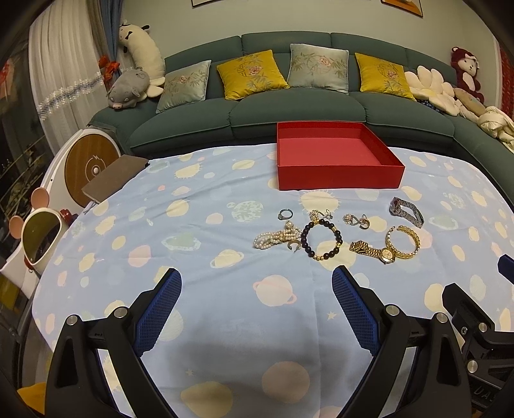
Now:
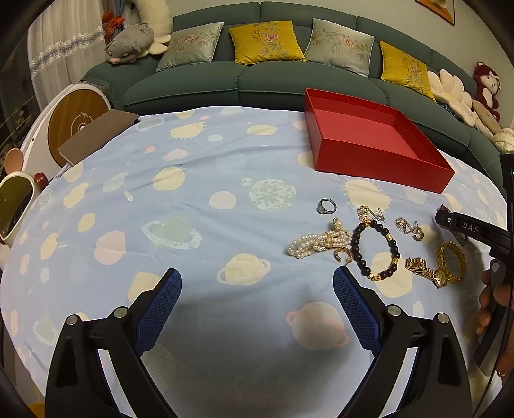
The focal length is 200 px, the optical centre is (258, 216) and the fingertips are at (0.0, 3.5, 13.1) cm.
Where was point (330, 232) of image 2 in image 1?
[283, 230]
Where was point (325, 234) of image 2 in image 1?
[279, 232]
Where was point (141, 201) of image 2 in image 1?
[159, 225]
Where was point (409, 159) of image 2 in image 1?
[360, 167]
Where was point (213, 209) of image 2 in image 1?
[208, 225]
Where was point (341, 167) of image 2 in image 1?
[300, 185]
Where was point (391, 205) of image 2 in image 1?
[340, 206]
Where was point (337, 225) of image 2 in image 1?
[288, 225]
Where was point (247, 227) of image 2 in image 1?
[230, 233]
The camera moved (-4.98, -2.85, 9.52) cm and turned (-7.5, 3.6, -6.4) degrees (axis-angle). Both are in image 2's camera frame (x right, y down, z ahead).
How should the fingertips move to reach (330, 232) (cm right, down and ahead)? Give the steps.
Match in image 1: (283, 230)
Lens distortion: small
Corrected for the turn = (283, 230) rotated by (7.5, -3.6, 6.4) degrees = (270, 206)
Parallax in x = 270 - 330 = -60 px
Pixels from centre = 270 - 258 = 12 px
Depth = (focal length * move right - pixels from centre * move ahead) / parallax = (200 * (-4.98) - 12 * 9.52) / (-60) = (-996 - 114.24) / (-60) = -1110.24 / (-60) = 18.5 cm
Right of the camera: about 7.0 cm
Down from the camera: about 1.6 cm
Offset = (right, down, depth) - fingertips = (7.0, 1.6, 18.5) - (0.0, 3.5, 13.1) = (7.0, -1.9, 5.4) cm
Between the fingers? no
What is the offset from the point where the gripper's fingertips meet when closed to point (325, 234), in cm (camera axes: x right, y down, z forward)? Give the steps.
Match in image 1: (279, 232)
Lens distortion: small
Corrected for the turn = (279, 232) rotated by (7.5, -3.6, 6.4) degrees = (266, 207)
Parallax in x = 266 - 325 = -59 px
Pixels from centre = 266 - 258 = 8 px
Depth = (focal length * move right - pixels from centre * move ahead) / parallax = (200 * (-4.98) - 8 * 9.52) / (-59) = (-996 - 76.16) / (-59) = -1072.16 / (-59) = 18.2 cm
Right of the camera: about 6.4 cm
Down from the camera: about 1.7 cm
Offset = (right, down, depth) - fingertips = (6.4, 1.7, 18.2) - (0.0, 3.5, 13.1) = (6.4, -1.8, 5.1) cm
Between the fingers? no
